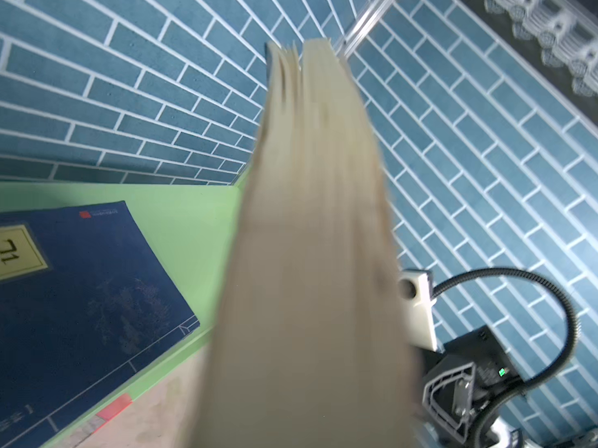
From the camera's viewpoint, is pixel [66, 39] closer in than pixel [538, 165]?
Yes
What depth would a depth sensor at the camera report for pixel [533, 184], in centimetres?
60.5 cm
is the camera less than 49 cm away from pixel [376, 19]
No
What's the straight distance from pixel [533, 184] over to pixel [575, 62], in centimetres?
21.9 cm
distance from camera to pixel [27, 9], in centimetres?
33.1 cm
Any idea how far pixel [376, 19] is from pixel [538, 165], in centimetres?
48.5 cm
